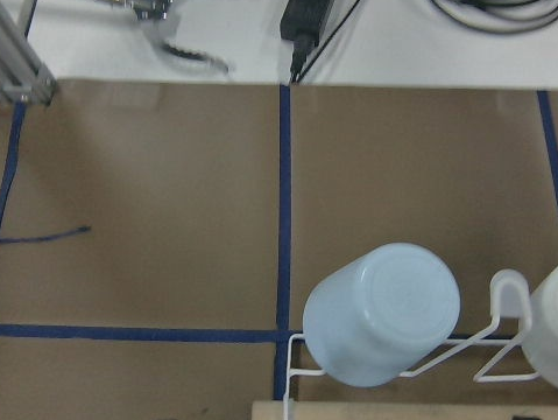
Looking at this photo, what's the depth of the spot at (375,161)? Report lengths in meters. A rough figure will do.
0.47 m.
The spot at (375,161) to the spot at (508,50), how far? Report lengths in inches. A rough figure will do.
10 in.
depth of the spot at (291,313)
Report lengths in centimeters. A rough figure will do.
43 cm.
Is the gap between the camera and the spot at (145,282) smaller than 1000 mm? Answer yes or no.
Yes.
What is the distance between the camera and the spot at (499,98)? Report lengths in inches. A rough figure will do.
19 in.
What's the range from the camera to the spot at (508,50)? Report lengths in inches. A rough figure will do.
24 in.
